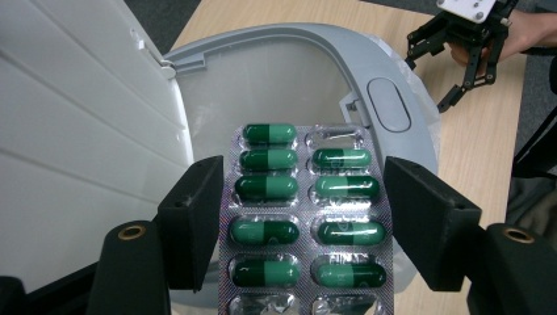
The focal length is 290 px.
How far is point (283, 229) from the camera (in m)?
0.08
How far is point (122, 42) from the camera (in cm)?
17.1
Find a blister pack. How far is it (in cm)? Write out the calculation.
Location: (306, 234)
Opposite edges: (221, 219), (390, 219)
Apparent size = 390 - 221 = 169 px
Physical size ≈ 5.2 cm
Distance = focal length * physical size / apparent size = 290 * 5.2 / 169 = 8.9 cm
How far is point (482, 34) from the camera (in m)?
0.33
